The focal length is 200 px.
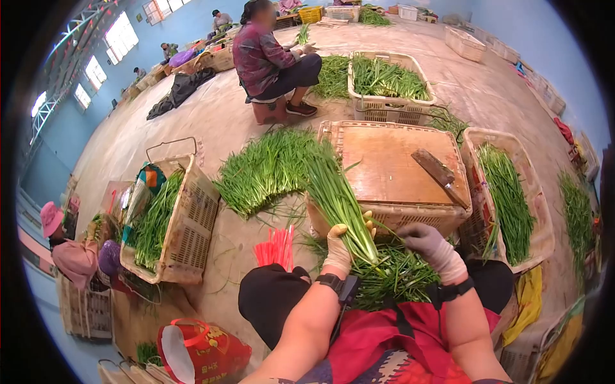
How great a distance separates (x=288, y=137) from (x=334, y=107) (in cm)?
44.2

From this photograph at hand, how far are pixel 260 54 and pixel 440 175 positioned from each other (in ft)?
3.664

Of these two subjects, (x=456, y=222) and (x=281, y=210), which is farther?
(x=281, y=210)

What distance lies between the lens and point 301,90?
3.927 ft

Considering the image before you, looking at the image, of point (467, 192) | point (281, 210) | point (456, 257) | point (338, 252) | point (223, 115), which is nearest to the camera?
point (456, 257)

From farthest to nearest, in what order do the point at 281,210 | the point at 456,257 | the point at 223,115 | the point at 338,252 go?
the point at 223,115
the point at 281,210
the point at 338,252
the point at 456,257

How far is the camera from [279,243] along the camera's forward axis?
94.6cm

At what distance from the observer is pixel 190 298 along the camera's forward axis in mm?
852

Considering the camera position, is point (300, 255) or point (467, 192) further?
point (300, 255)

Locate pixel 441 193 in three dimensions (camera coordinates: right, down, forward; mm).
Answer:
(406, -2, 553)

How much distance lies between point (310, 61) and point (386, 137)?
31.02 inches

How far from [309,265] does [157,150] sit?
175.6 centimetres

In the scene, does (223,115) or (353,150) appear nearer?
(353,150)

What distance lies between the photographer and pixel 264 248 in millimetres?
923

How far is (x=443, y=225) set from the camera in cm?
60.7

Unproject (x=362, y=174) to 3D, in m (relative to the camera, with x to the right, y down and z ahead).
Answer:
(0.148, -0.062, 0.626)

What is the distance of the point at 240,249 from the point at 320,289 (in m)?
0.708

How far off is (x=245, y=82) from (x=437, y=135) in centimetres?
110.7

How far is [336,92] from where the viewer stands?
145.3 centimetres

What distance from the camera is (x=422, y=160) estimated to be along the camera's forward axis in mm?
618

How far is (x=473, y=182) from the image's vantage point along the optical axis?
666mm

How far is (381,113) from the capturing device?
0.957 m

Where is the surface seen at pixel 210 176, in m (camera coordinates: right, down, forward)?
(-0.729, -0.124, 1.215)
